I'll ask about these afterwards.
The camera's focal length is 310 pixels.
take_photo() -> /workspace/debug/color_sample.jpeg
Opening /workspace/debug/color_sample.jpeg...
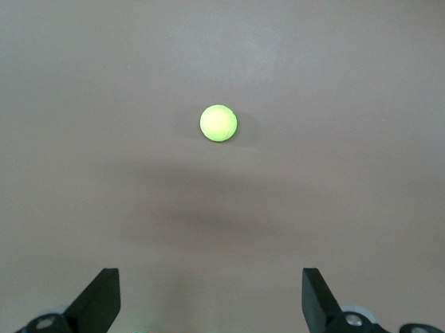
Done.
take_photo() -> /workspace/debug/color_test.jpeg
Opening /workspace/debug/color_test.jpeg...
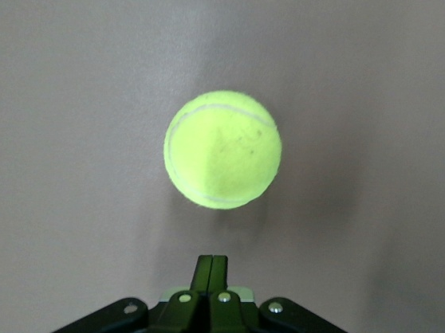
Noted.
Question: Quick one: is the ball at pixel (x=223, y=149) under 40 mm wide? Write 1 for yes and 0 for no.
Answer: 0

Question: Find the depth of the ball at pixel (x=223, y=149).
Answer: roughly 160 mm

